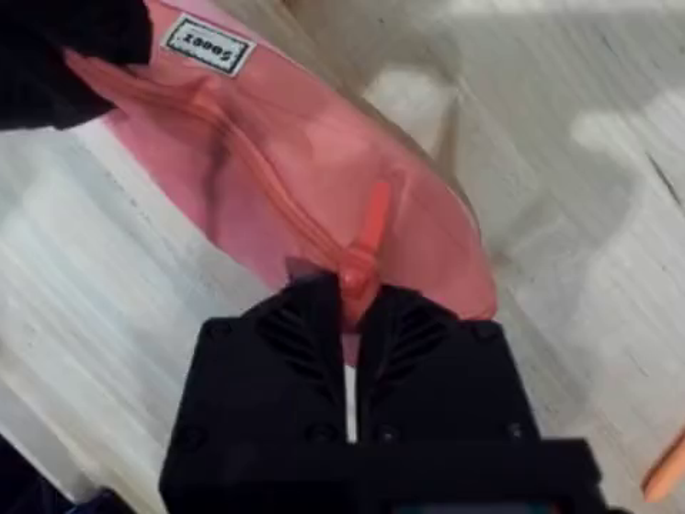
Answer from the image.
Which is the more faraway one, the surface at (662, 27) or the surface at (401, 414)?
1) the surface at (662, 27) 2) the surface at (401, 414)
1
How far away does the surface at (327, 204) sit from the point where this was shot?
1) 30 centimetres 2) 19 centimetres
2
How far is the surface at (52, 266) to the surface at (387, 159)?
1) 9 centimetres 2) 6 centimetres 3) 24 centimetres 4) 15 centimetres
3
